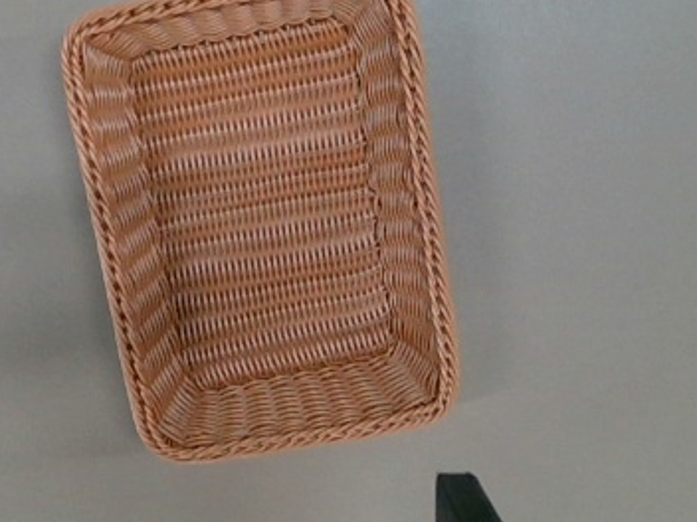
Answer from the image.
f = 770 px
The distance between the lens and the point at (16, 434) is 24.7 inches.
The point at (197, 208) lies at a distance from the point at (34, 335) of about 6.8 inches.
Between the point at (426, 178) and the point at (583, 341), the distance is 8.2 inches.
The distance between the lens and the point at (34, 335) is 23.9 inches.
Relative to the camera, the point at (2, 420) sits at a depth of 24.5 inches.
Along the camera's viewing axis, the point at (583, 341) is 25.6 inches out.
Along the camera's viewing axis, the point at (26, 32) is 21.6 inches out.
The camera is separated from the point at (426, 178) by 21.7 inches.
